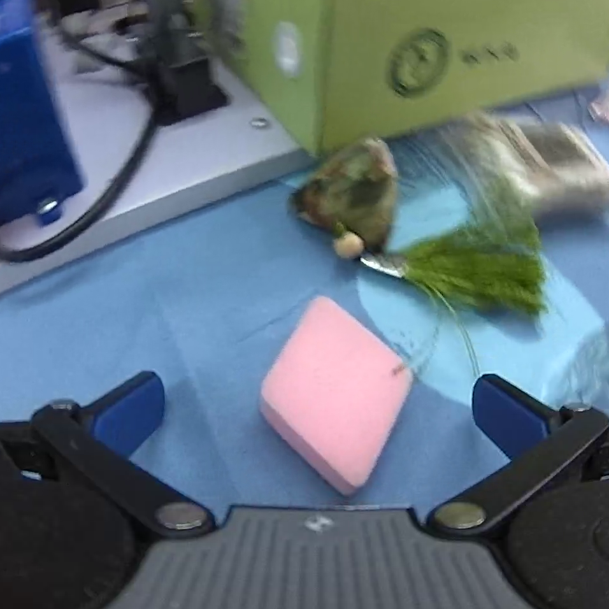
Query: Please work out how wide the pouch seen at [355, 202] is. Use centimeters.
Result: roughly 3.5cm
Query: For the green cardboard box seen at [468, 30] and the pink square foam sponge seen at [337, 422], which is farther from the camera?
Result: The green cardboard box, by depth.
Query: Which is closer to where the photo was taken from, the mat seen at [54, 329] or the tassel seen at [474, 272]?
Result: The mat, by the look of it.
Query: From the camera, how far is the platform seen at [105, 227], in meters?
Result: 0.181m or so.
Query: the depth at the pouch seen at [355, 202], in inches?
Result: The camera is 7.0in from the pouch seen at [355, 202].
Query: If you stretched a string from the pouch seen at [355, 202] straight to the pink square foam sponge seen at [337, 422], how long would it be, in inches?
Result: 3.3in
